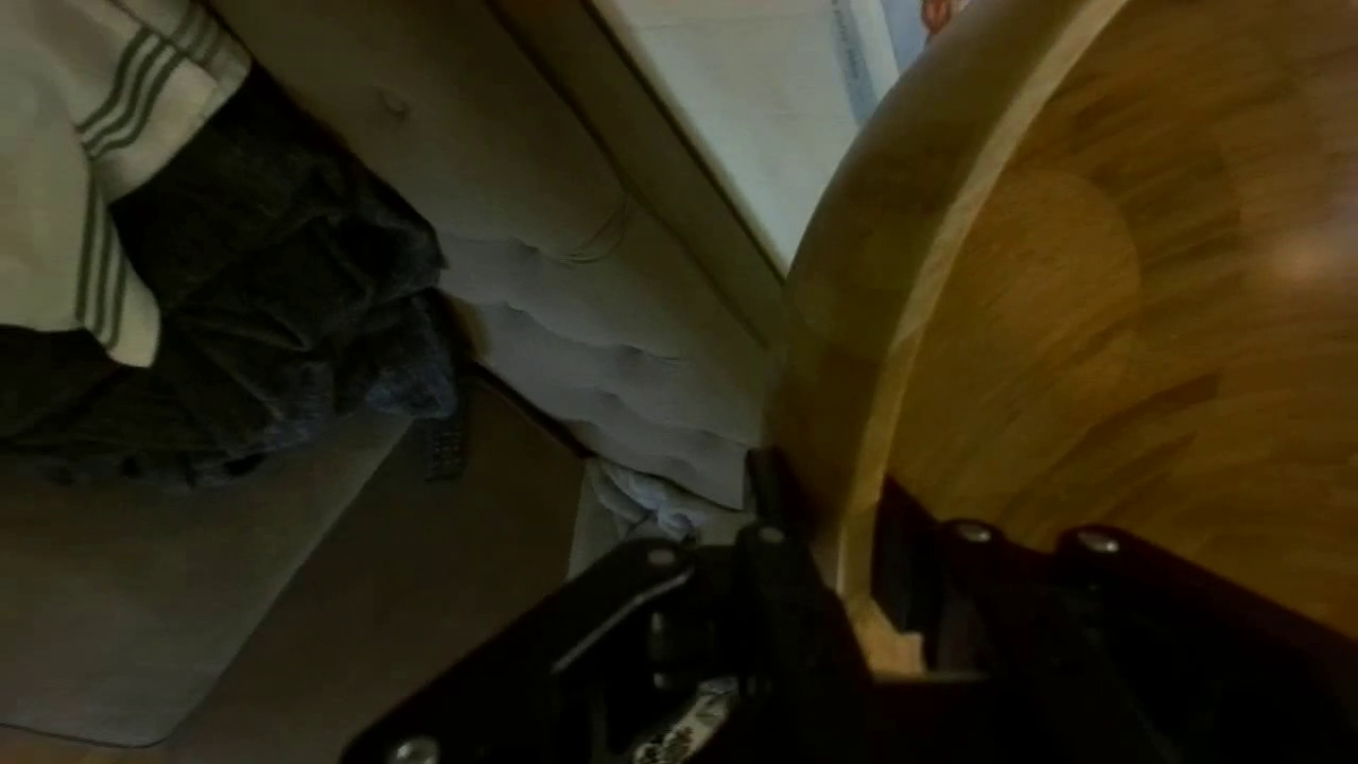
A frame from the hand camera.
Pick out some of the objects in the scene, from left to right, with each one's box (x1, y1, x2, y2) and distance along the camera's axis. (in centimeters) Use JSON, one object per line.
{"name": "white striped cloth", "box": [0, 0, 250, 366], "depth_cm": 51.5}
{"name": "gray tufted sofa", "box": [0, 0, 780, 764], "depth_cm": 69.3}

